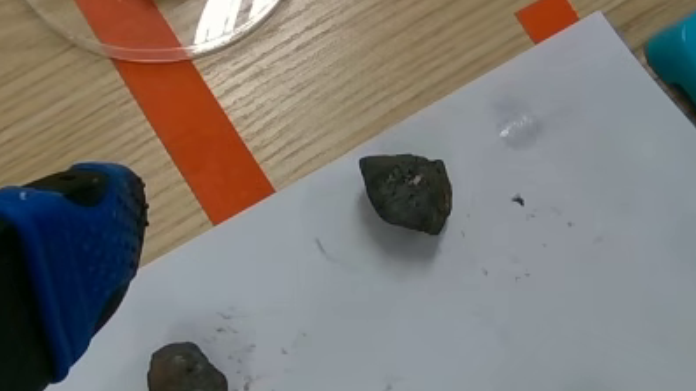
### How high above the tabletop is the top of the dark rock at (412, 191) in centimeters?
1.9 cm

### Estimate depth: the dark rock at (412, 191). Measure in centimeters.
18.5 cm

